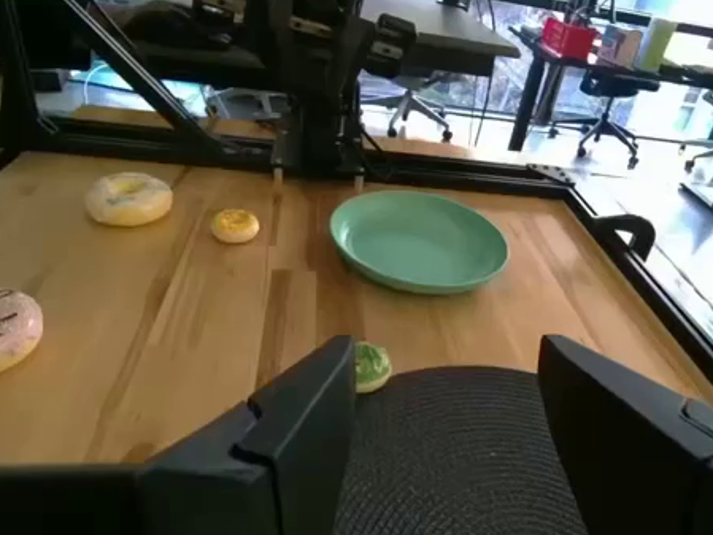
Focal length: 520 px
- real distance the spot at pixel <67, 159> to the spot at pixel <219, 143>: 18.0 cm.
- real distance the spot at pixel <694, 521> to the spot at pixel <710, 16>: 439.5 cm.
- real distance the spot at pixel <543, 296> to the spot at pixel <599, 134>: 340.7 cm.
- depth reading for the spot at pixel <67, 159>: 67.4 cm.
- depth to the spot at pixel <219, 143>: 70.2 cm.
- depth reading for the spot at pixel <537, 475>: 35.1 cm.
